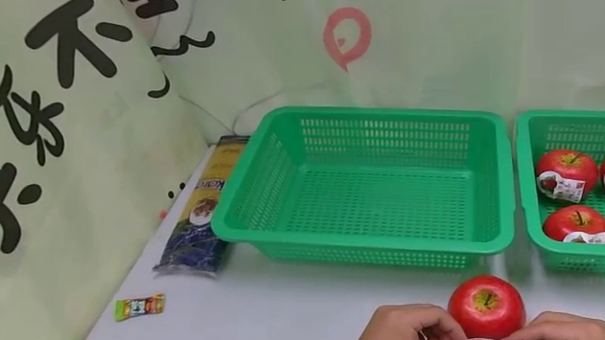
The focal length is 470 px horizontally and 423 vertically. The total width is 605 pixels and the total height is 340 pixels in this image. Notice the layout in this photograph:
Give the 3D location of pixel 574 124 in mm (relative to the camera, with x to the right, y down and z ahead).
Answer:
(381, -73, 604)

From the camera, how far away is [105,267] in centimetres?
65.0

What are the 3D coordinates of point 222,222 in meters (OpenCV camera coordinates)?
(-0.091, 0.069, 0.576)

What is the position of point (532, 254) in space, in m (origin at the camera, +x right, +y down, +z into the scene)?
(0.297, 0.123, 0.561)

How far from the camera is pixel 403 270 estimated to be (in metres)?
0.583

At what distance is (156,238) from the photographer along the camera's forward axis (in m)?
0.707

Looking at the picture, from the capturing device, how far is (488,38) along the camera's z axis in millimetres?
562

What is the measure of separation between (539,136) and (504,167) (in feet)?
0.408

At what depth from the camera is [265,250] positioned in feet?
1.961

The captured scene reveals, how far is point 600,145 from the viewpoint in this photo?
0.602m

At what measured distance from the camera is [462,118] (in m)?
0.625

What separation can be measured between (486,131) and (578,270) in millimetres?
239

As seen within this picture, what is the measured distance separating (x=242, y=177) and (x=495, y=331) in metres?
0.369

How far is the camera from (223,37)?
695 mm

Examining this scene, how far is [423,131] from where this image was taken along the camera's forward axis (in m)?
0.676

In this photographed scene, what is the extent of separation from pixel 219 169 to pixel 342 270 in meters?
0.275

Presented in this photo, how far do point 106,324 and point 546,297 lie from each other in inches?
20.79
